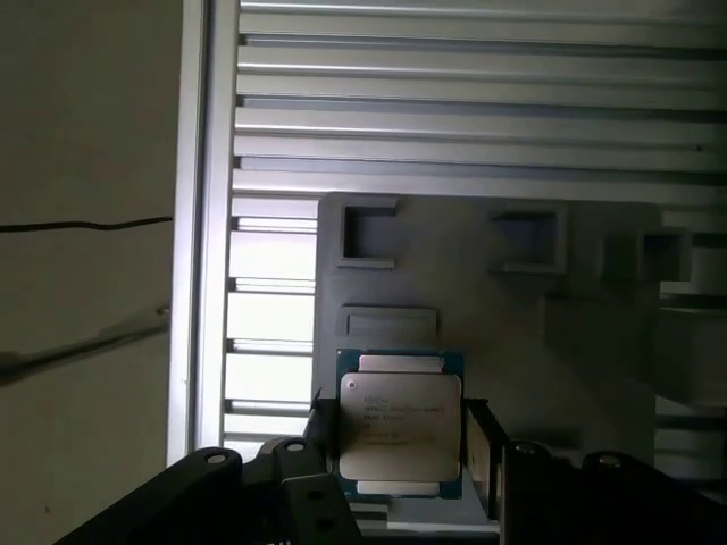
Seen from the camera, the cpu at (401, 424) lies at a depth of 15.5 centimetres.
The distance between the lens and the point at (97, 383) is 112.6 centimetres.
Looking through the camera, the point at (470, 268) is about 28.2 centimetres away.
The distance separating the cpu at (401, 424) and the point at (97, 383) is roughly 121.1 centimetres.
In this image, the depth of the point at (417, 304) is roughly 28.2 centimetres.
Measured point to point, the point at (470, 268) and the point at (512, 108) are 10.7 centimetres apart.
The scene depth at the point at (468, 191) is 28.7 centimetres.
